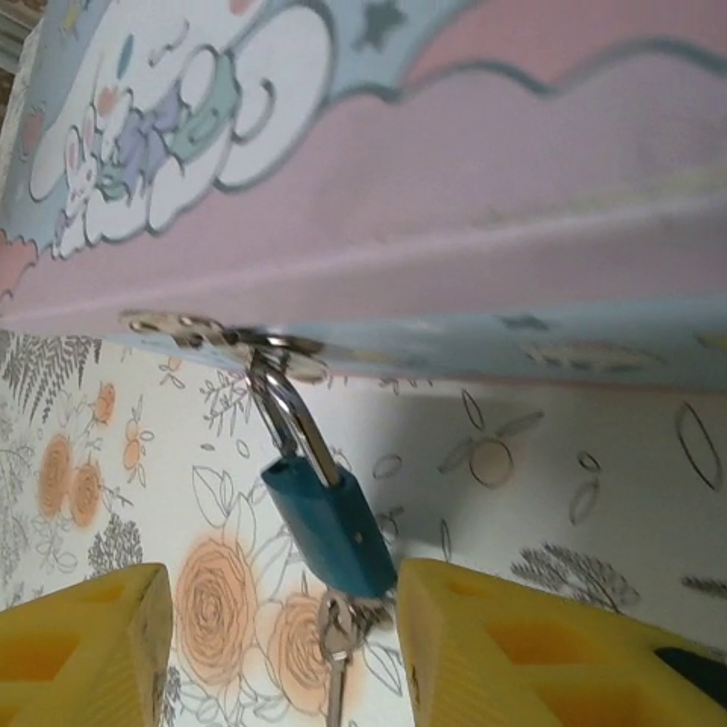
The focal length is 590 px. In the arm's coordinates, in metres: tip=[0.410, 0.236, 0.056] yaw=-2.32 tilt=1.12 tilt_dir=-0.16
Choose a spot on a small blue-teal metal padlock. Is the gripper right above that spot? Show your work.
Small blue-teal metal padlock: pixel (321, 503)
Spot straight below the gripper: (392, 590)
Error right in the image ≈ -0.002 m
Error up in the image ≈ 0.014 m
Image right, in the arm's axes = (cos(yaw), sin(yaw)) = (cos(-2.32), sin(-2.32)) = (-0.681, -0.732)
Image up, in the arm's axes = (-sin(yaw), cos(yaw)) = (0.732, -0.681)
Move = error right × image right + error up × image up = -0.002 × (-0.681, -0.732) + 0.014 × (0.732, -0.681) = (0.012, -0.008) m
New position = tip + move = (0.410, 0.236) + (0.012, -0.008) = (0.422, 0.228) m
Distance to move = √(0.012² + (-0.008)²) = 0.014 m
Lined up (within 0.02 m)? 0.014 < 0.02, so yes
